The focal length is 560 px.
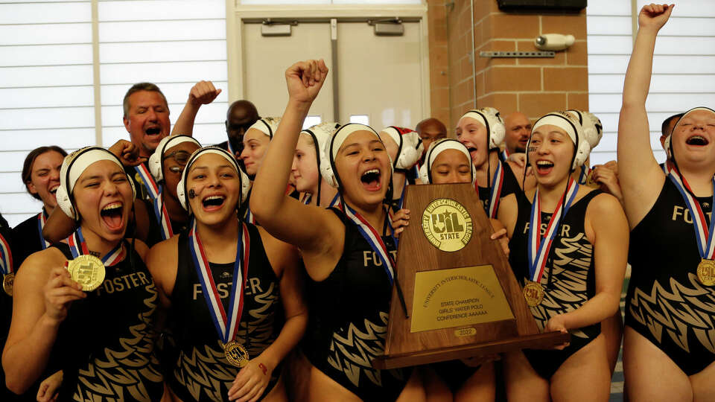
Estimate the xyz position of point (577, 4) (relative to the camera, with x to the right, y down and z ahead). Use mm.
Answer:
(2309, -2059, 5871)

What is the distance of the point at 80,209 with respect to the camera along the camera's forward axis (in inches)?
91.8

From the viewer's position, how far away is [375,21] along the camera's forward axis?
7.12 m

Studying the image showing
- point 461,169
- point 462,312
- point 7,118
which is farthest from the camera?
point 7,118

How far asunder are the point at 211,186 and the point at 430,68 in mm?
5324

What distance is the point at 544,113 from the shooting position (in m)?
5.86

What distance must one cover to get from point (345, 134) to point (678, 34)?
269 inches

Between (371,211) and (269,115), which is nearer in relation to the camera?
(371,211)

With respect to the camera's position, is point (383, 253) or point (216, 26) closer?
point (383, 253)

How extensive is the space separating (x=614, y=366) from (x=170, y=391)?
2173 millimetres

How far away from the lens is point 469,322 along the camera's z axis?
88.1 inches

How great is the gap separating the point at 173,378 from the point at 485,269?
1434 mm

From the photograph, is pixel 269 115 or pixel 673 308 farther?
pixel 269 115

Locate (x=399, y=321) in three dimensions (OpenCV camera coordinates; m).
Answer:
(0.16, 0.47, 2.15)

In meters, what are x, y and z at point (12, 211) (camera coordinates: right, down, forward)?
(-4.25, 0.12, 6.88)

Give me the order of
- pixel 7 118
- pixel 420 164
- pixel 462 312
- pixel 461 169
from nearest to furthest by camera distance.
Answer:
1. pixel 462 312
2. pixel 461 169
3. pixel 420 164
4. pixel 7 118

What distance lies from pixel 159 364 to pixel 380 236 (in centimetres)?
110

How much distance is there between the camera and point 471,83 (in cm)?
643

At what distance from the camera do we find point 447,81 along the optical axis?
720cm

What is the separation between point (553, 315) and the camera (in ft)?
8.23

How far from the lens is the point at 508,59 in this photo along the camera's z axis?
5.86 metres

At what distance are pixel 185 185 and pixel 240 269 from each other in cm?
45

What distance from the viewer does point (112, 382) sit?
7.25ft
